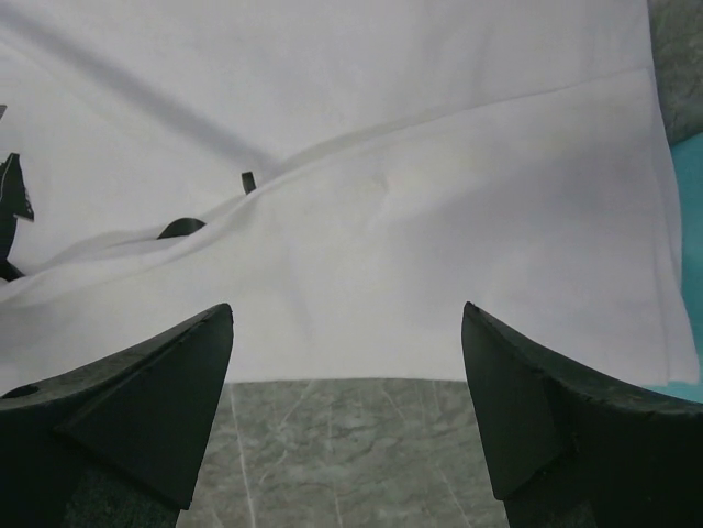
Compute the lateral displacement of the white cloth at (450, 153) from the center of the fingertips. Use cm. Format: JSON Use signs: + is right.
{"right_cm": 5.0}

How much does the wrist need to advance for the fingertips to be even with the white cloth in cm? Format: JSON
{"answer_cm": 9.9}

